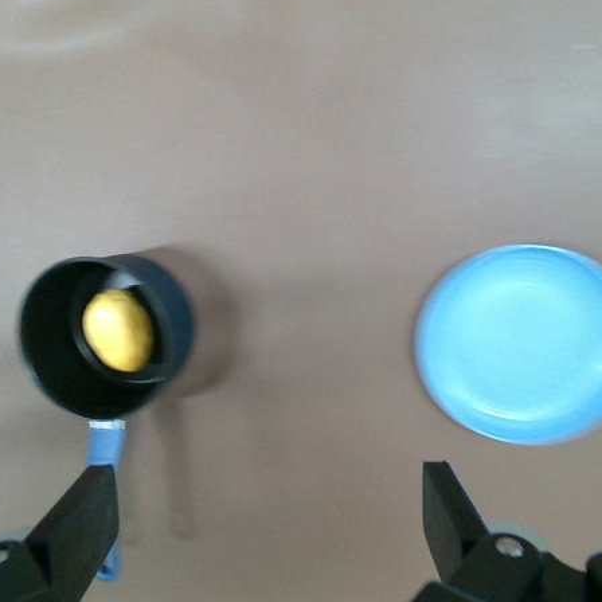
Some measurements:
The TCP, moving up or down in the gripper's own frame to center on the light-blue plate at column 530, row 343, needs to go 4.2 cm down.
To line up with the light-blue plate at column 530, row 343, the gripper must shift right.
